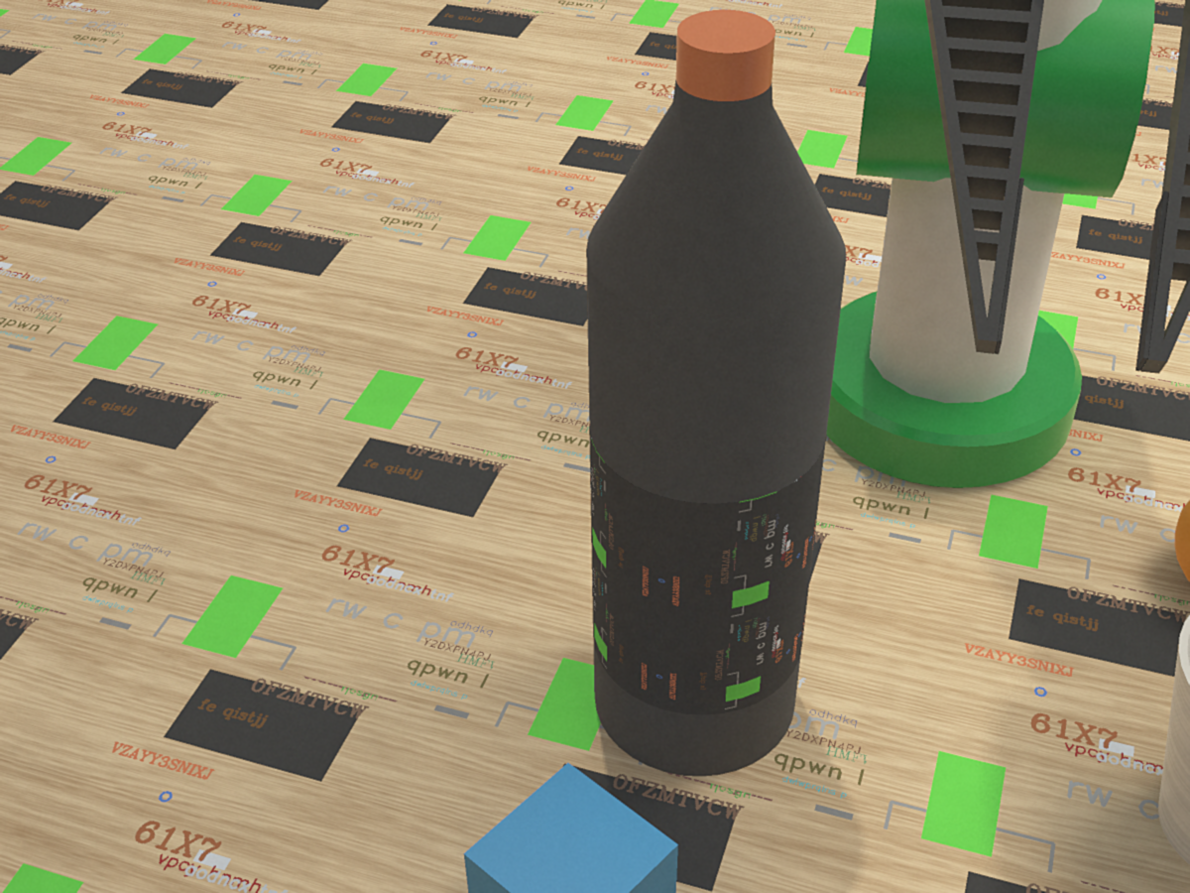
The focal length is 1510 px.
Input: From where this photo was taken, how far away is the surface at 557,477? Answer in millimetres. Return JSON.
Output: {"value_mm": 775}
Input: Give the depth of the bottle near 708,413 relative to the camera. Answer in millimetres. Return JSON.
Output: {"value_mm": 505}
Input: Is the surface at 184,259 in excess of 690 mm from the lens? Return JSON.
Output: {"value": true}
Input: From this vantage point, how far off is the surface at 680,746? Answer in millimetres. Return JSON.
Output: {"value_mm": 621}
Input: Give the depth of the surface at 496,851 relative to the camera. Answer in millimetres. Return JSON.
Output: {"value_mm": 542}
